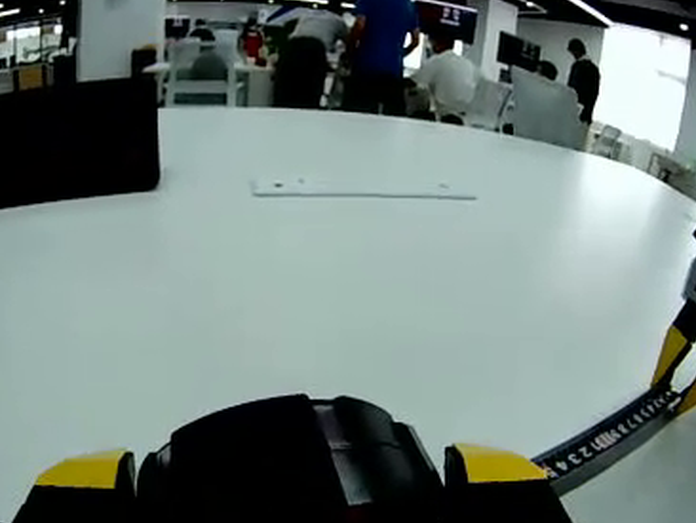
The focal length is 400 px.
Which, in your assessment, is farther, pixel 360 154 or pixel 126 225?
pixel 360 154

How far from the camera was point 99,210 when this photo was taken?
0.338 m

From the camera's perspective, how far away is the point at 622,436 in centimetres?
18.2

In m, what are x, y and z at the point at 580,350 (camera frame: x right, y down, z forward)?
(0.172, 0.065, 0.256)

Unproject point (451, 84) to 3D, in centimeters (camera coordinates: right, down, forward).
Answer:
(82.4, -135.3, 284.5)

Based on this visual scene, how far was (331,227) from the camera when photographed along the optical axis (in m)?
0.372

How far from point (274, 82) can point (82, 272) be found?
3029 millimetres

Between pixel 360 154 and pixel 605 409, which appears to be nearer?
pixel 605 409

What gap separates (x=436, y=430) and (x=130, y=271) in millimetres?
229

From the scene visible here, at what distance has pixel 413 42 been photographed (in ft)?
9.382

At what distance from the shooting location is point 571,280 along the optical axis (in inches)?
13.85

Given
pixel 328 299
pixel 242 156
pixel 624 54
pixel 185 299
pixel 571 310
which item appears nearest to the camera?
pixel 185 299

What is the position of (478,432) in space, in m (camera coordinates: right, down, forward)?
(0.068, 0.087, 0.187)

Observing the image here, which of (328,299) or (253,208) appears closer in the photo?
(328,299)

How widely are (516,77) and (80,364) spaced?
1.636m

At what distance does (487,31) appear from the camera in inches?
215.51

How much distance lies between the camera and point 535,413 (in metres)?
0.201

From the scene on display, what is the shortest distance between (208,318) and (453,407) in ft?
0.498

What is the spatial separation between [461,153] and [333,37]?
258.6 centimetres

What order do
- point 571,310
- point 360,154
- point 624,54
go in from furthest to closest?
point 624,54 > point 360,154 > point 571,310

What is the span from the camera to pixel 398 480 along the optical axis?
0.254ft

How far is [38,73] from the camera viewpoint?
395.2 cm

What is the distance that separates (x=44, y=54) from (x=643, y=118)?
332.46 inches
